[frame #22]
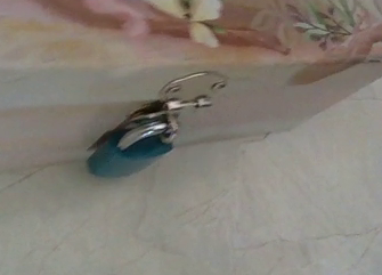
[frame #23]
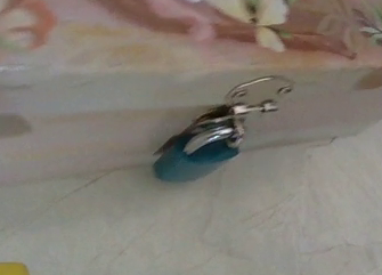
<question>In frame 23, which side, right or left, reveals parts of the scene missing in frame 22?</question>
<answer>Left</answer>
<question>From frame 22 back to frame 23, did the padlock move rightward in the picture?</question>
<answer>Yes</answer>
